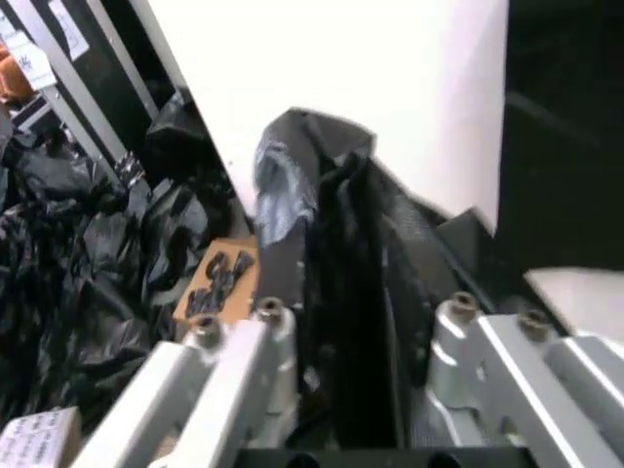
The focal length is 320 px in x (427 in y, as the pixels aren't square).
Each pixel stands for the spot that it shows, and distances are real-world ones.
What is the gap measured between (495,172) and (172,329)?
734mm

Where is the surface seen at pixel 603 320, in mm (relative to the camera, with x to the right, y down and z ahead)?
(369, 79, 389)

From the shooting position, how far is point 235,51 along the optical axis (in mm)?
532

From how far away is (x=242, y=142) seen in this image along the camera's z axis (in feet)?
2.251

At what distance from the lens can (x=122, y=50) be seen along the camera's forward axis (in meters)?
0.952

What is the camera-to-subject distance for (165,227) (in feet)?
2.788

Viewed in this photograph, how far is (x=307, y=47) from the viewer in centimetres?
43.8

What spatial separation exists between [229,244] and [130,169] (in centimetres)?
45.6

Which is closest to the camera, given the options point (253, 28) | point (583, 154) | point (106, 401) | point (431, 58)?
point (583, 154)

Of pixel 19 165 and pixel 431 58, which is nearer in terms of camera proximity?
pixel 431 58

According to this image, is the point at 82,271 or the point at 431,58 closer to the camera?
the point at 431,58

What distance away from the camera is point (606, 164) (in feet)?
0.880

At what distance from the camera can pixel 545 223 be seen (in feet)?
1.062

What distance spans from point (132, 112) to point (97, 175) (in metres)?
0.185

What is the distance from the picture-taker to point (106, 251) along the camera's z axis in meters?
0.840

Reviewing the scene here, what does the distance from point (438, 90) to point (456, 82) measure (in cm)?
2.2

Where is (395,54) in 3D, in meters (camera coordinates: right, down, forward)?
(0.102, -0.159, 0.367)

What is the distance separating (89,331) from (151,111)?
570mm

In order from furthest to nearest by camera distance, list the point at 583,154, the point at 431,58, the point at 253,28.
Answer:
the point at 253,28, the point at 431,58, the point at 583,154

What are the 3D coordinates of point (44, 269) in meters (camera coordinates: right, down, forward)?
(-0.722, 0.070, 0.861)

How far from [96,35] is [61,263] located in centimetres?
49.1

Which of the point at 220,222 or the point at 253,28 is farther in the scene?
the point at 220,222

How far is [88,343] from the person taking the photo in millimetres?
751
